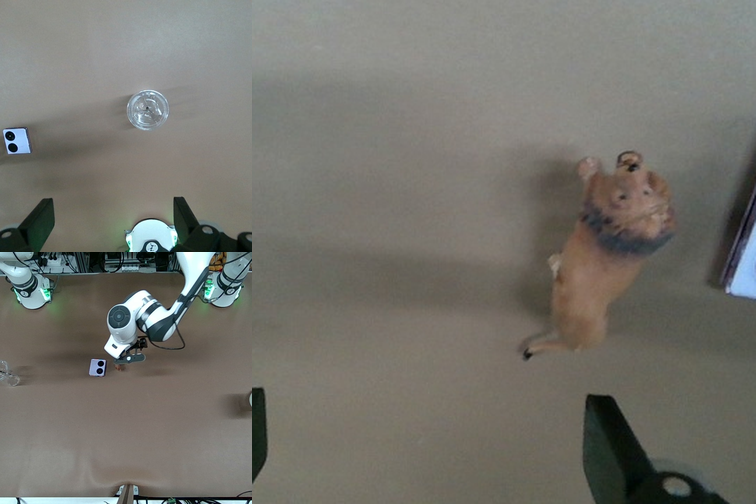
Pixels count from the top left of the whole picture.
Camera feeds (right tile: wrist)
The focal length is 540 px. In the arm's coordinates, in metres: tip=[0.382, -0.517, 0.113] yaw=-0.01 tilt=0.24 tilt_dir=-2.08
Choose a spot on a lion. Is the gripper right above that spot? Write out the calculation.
Lion: at (610, 255)
Spot straight below the gripper: (466, 274)
Error right in the picture ≈ 0.060 m
Error up in the picture ≈ 0.037 m
Picture right, in the arm's axes = (cos(yaw), sin(yaw)) = (cos(-0.01), sin(-0.01)) = (1.000, -0.010)
Picture up, in the arm's axes = (-sin(yaw), cos(yaw)) = (0.010, 1.000)
Move = error right * picture right + error up * picture up = 0.060 * (1.000, -0.010) + 0.037 * (0.010, 1.000) = (0.060, 0.036) m
Goal = tip + move = (0.382, -0.517) + (0.060, 0.036) = (0.442, -0.481) m
Distance to move = sqrt(0.060^2 + 0.036^2) = 0.070 m
Lined up (within 0.02 m)? 0.070 >= 0.02, so no
